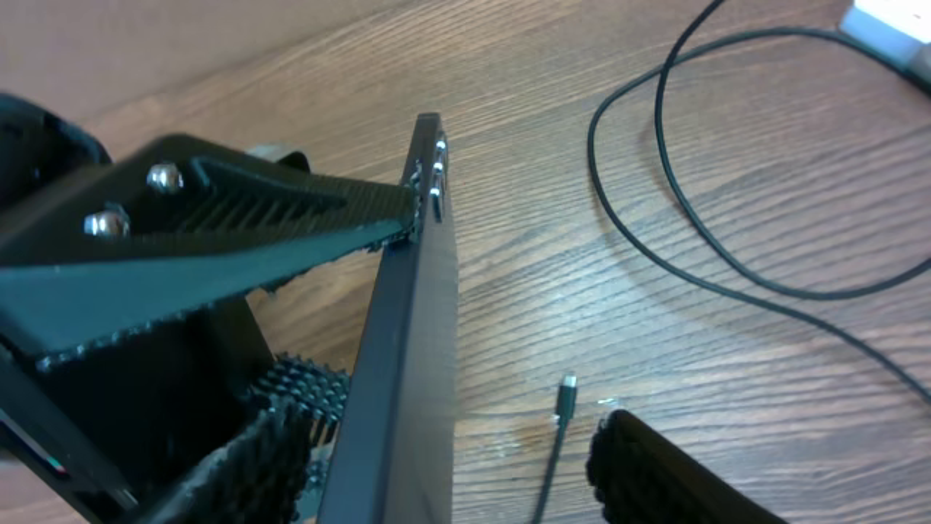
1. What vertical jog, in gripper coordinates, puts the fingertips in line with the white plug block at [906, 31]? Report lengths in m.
0.080 meters up.
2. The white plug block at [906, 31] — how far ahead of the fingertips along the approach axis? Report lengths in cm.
26.9 centimeters.
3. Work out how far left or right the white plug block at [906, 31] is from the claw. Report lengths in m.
0.287 meters right.
